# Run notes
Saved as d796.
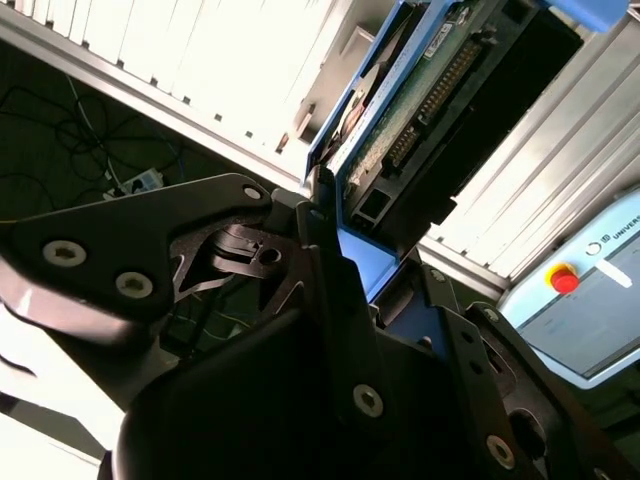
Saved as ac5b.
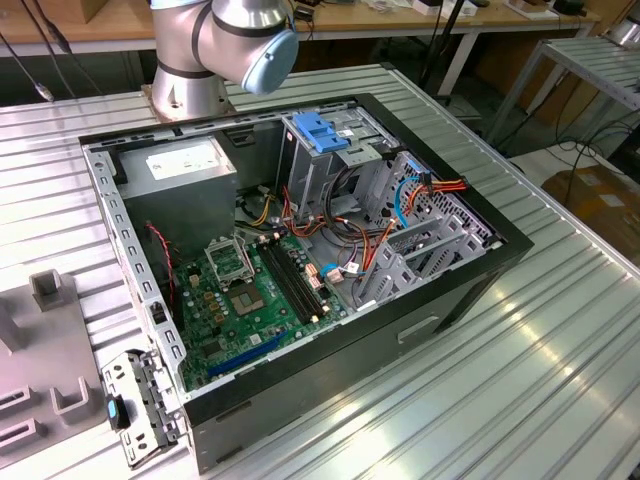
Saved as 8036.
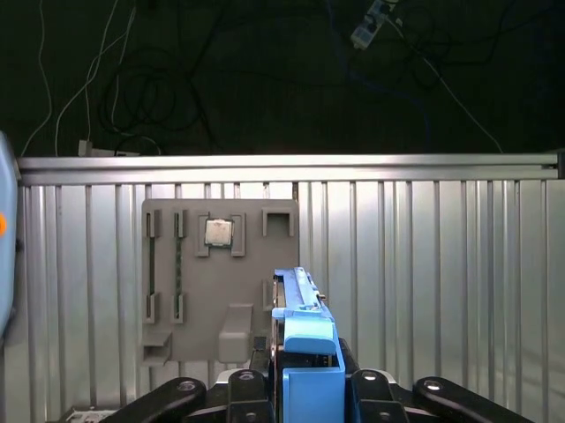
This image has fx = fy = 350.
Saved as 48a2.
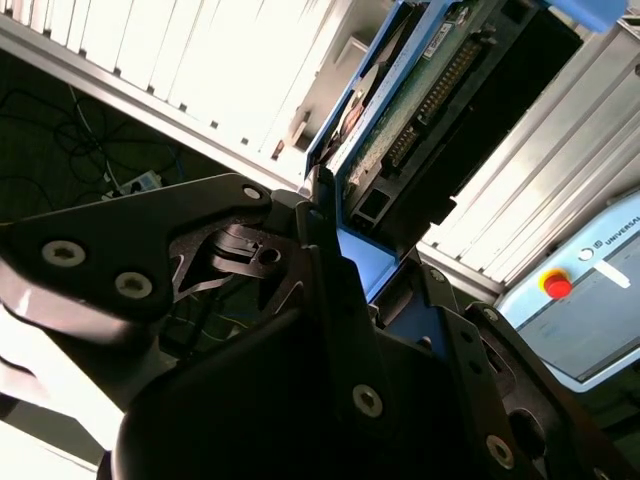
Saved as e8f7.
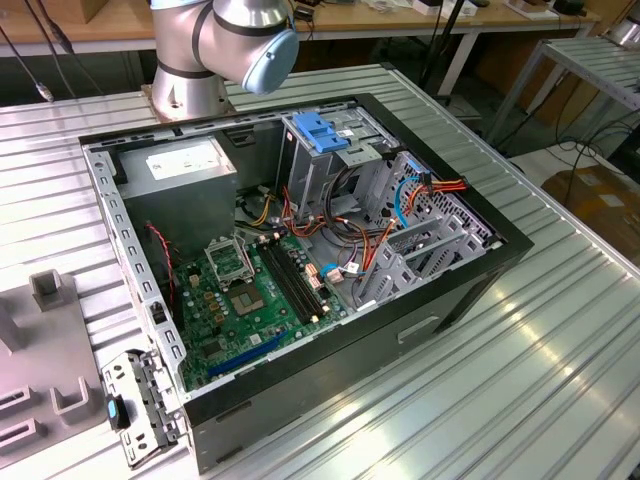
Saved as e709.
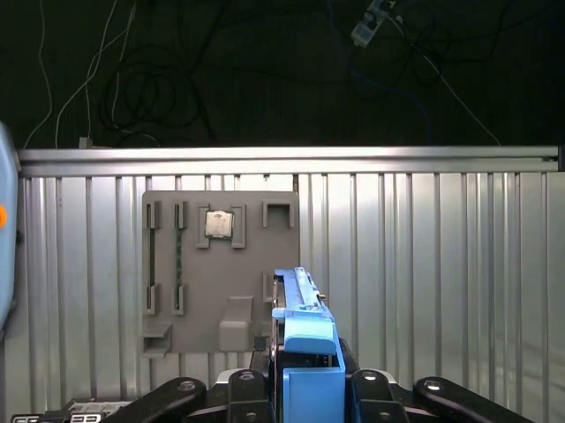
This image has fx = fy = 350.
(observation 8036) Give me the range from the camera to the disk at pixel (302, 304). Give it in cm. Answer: 15.4 cm.
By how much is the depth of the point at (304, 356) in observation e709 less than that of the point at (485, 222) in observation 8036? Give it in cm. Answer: 36.5 cm.
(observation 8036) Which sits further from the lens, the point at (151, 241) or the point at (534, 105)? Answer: The point at (534, 105).
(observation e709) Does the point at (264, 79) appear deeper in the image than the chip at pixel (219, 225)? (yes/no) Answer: Yes.
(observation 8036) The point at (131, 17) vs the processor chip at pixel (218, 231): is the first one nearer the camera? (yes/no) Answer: No.
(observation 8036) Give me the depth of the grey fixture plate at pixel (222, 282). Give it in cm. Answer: 46.4 cm.
